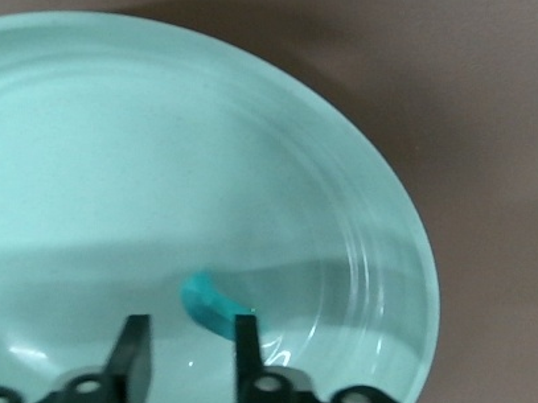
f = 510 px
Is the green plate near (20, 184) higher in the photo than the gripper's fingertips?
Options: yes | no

yes

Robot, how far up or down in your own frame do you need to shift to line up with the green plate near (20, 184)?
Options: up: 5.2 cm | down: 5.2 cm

up: 5.2 cm

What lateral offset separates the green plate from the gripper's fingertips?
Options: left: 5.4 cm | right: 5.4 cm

left: 5.4 cm

